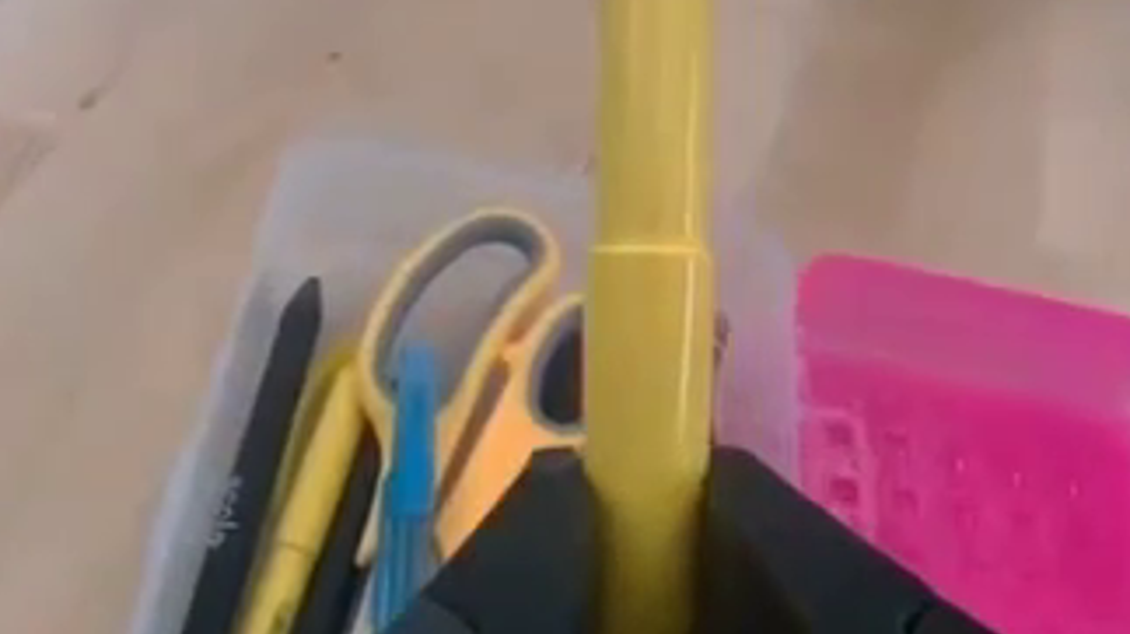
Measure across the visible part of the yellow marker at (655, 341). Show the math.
Real span ≈ 1.1 cm
Opposite edges: (585, 341), (711, 341)
Span in pixels = 711 - 585 = 126 px
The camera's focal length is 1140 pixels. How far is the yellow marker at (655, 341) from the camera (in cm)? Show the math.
Distance from the camera = focal length × real span / span in pixels = 1140 × 1.1 / 126 = 10.0 cm
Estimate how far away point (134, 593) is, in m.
0.245
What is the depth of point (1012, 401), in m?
0.326
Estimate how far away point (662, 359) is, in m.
0.095
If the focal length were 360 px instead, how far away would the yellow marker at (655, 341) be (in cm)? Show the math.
Distance from the camera = focal length × real span / span in pixels = 360 × 1.1 / 126 = 3.1 cm
